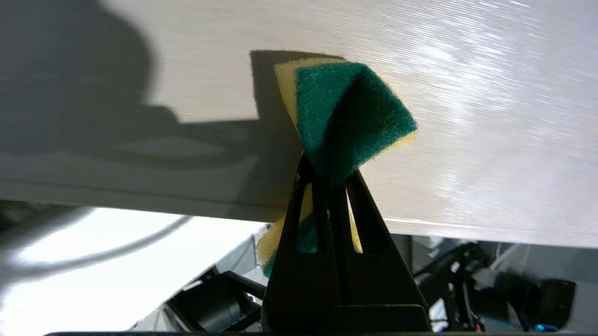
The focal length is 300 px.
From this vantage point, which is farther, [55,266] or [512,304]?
[512,304]

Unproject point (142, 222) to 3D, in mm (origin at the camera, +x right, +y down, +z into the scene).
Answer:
(-99, 31, 192)

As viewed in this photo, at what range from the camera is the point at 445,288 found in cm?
52.1

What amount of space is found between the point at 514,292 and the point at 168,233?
1.690 ft

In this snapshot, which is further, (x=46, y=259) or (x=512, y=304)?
(x=512, y=304)

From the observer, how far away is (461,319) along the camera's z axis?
523 millimetres

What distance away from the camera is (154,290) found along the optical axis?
21.2cm

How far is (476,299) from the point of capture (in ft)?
1.651

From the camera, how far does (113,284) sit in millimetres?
192

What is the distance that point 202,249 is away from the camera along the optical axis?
0.228 metres

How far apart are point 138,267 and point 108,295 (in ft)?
0.076

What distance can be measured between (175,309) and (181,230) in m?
0.526

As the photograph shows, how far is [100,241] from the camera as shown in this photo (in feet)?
0.589

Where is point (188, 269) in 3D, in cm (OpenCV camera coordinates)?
(-8.2, 7.1, 22.5)

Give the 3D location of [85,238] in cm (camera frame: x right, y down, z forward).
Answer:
(-12.3, 3.7, 17.4)

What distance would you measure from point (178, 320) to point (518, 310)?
60.3 cm

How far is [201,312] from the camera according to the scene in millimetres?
629

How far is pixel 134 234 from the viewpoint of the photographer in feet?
0.627

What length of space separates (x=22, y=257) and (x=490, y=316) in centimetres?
58.9

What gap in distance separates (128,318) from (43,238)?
0.081 meters
